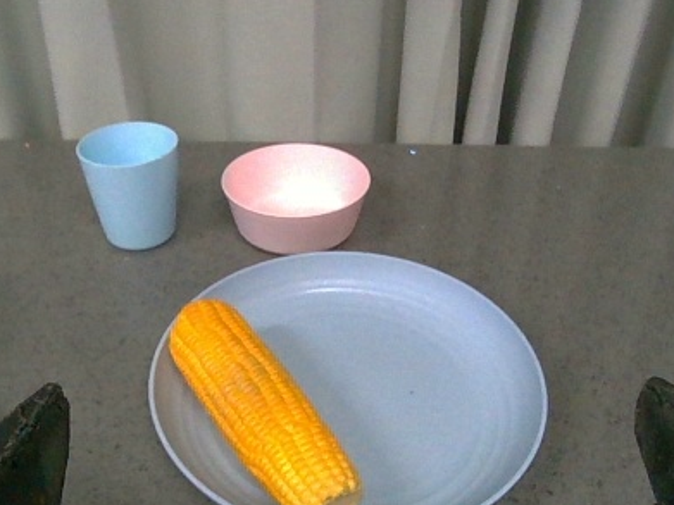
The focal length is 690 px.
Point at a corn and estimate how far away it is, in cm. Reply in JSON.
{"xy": [264, 414], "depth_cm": 34.2}
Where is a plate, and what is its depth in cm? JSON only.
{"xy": [421, 374], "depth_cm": 42.6}
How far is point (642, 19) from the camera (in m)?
0.64
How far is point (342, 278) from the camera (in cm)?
48.6
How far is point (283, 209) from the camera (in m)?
0.60
